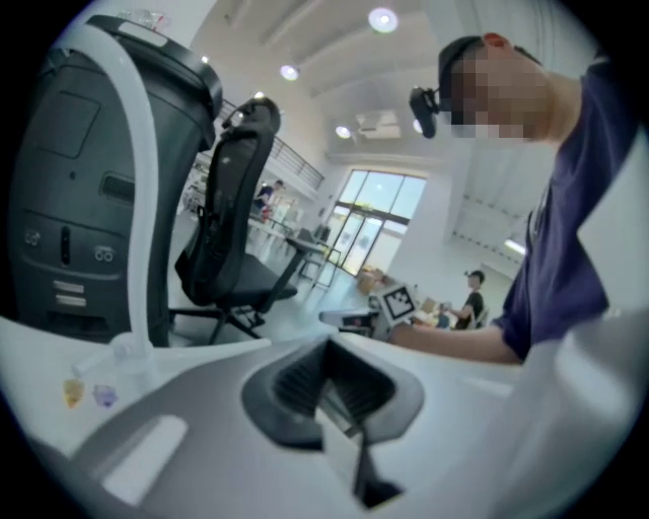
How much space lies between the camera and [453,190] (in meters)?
1.753

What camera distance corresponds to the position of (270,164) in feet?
15.041

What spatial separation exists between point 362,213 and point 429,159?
2776 mm

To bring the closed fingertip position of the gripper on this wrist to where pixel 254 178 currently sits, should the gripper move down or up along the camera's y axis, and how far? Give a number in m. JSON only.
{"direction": "up", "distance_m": 0.294}

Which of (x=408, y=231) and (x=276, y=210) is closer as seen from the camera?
(x=408, y=231)

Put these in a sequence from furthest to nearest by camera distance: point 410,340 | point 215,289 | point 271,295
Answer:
1. point 271,295
2. point 215,289
3. point 410,340

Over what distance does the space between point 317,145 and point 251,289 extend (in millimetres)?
6469

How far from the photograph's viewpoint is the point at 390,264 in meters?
4.245

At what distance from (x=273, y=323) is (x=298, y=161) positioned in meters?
5.796

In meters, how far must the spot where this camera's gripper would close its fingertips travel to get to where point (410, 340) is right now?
0.222

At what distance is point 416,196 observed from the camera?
424.0 cm

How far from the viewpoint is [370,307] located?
30.6 centimetres

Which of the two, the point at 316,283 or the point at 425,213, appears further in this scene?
the point at 425,213

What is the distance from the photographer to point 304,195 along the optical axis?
5.813 meters

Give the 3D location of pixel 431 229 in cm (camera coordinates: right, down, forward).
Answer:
(294.1, -86.3, 373.6)

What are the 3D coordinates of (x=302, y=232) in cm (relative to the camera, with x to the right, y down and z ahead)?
(-35.9, -41.8, 225.5)

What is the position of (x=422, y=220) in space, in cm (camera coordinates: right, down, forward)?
(276.8, -115.4, 390.5)

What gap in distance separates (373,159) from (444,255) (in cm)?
411.1

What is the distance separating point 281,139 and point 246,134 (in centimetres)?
558.9

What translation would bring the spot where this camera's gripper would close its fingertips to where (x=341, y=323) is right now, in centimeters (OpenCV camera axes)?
(2.1, 7.1, 17.4)

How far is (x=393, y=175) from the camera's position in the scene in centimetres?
475.3

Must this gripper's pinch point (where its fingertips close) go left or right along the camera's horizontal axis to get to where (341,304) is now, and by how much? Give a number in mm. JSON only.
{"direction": "right", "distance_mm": 242}

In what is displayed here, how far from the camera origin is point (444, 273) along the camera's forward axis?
3.416 metres

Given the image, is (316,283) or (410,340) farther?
(316,283)

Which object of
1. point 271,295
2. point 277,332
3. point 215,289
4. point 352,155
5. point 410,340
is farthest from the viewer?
point 352,155

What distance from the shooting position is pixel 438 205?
366.6 cm

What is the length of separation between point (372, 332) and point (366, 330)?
1.2cm
